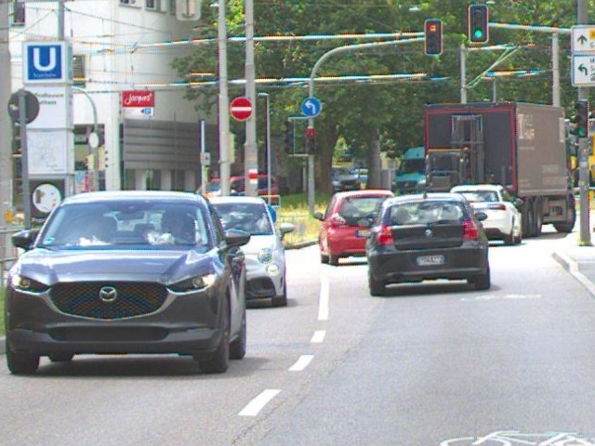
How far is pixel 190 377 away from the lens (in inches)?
996

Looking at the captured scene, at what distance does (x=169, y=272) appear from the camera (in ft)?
85.9

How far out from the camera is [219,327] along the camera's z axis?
2599 cm

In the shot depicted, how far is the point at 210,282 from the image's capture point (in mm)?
26367

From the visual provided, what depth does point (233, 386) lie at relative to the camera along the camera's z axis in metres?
23.9

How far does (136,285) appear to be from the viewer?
25.9m

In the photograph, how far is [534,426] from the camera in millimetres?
19708

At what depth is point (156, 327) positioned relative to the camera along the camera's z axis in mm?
26007
